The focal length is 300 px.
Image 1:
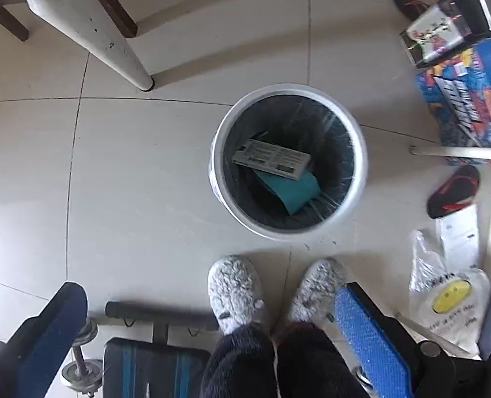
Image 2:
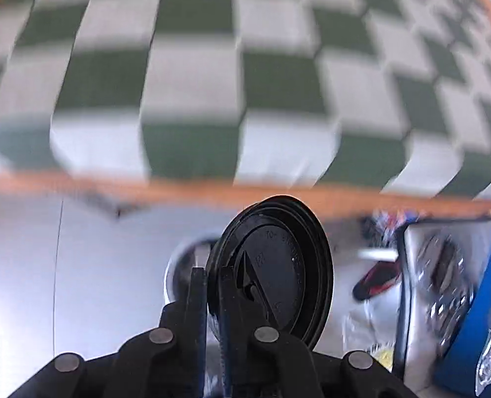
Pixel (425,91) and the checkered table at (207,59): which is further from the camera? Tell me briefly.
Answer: Probably pixel (425,91).
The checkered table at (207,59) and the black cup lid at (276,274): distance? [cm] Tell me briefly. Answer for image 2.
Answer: Approximately 17.4 cm.
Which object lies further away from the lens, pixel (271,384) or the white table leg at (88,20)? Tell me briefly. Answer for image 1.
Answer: Looks like pixel (271,384).
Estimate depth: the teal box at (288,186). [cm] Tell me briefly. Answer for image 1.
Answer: Maybe 56.8 cm.
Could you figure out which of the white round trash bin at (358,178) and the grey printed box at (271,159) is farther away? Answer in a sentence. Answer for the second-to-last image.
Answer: The farther one is the grey printed box.
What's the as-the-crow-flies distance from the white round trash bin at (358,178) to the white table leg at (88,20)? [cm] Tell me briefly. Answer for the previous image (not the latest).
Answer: Best guess: 47.4 cm.
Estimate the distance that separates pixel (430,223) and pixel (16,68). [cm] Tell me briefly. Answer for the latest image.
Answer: Around 74.7 cm.
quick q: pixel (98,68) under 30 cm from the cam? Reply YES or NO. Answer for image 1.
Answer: NO
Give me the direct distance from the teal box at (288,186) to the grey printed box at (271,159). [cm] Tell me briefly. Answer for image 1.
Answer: About 6.7 cm apart.
